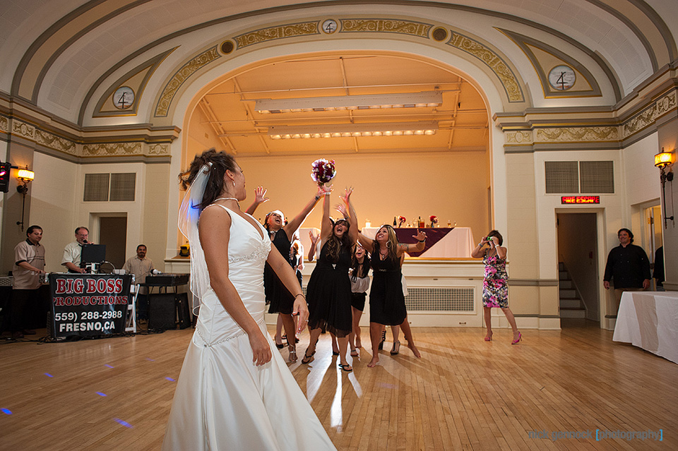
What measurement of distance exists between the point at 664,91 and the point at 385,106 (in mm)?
4965

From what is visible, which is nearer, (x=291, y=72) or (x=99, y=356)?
(x=99, y=356)

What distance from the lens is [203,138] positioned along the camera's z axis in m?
11.7

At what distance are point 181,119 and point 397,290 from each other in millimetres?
6220

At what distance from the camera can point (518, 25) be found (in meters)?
8.10

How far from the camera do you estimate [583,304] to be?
31.1 ft

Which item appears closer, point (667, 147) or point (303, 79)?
point (667, 147)

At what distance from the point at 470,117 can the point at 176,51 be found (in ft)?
23.9

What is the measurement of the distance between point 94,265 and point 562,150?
26.1ft

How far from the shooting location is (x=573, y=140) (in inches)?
302

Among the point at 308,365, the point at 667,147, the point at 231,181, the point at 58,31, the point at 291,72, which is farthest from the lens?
the point at 291,72

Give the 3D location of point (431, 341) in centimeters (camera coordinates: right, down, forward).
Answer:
(132, 166, 611)

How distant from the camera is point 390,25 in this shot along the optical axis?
849cm

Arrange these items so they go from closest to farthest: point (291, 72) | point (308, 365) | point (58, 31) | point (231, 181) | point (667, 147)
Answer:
point (231, 181) → point (308, 365) → point (667, 147) → point (58, 31) → point (291, 72)

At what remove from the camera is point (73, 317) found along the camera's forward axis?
5852 millimetres

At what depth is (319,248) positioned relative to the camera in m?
4.57

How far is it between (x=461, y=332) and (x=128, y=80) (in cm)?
817

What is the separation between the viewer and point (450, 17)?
8289mm

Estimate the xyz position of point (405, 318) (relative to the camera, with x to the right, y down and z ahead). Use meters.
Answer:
(0.76, 1.07, 4.93)

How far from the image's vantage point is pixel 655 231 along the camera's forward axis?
722 centimetres

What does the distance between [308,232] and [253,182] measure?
165 inches

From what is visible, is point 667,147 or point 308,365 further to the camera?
point 667,147

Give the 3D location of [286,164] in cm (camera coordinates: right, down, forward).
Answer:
(-161, -188, 1316)
